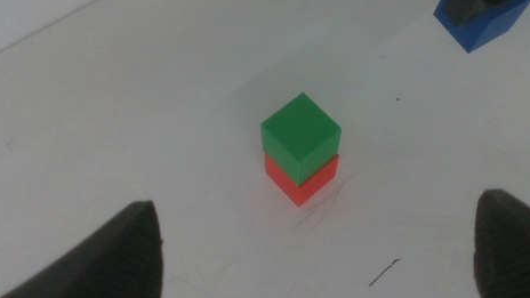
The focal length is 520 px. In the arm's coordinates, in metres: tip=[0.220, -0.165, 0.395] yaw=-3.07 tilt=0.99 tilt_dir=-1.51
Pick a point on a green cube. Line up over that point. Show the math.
Green cube: at (300, 133)
Going straight down, the gripper lands: below the image
Error right in the image ~ -0.007 m
Error up in the image ~ 0.185 m
Image right, in the arm's axes = (cos(yaw), sin(yaw)) = (cos(-3.07), sin(-3.07)) = (-0.997, -0.072)
Image up, in the arm's axes = (-sin(yaw), cos(yaw)) = (0.072, -0.997)
Move = error right * image right + error up * image up = -0.007 * (-0.997, -0.072) + 0.185 * (0.072, -0.997) = (0.020, -0.184) m
New position = tip + move = (0.220, -0.165) + (0.020, -0.184) = (0.240, -0.349) m
Length of the move = sqrt(0.020**2 + (-0.184)**2) = 0.185 m
Lined up before the move (within 0.02 m)? 0.185 >= 0.02, so no
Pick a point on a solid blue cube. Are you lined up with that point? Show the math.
Solid blue cube: at (494, 22)
Going straight down, the gripper lands: below the image
Error right in the image ~ 0.140 m
Error up in the image ~ 0.224 m
Image right, in the arm's axes = (cos(yaw), sin(yaw)) = (cos(-3.07), sin(-3.07)) = (-0.997, -0.072)
Image up, in the arm's axes = (-sin(yaw), cos(yaw)) = (0.072, -0.997)
Move = error right * image right + error up * image up = 0.140 * (-0.997, -0.072) + 0.224 * (0.072, -0.997) = (-0.123, -0.233) m
New position = tip + move = (0.220, -0.165) + (-0.123, -0.233) = (0.097, -0.398) m
Length of the move = sqrt((-0.123)**2 + (-0.233)**2) = 0.263 m
Lined up (within 0.02 m)? 0.263 >= 0.02, so no
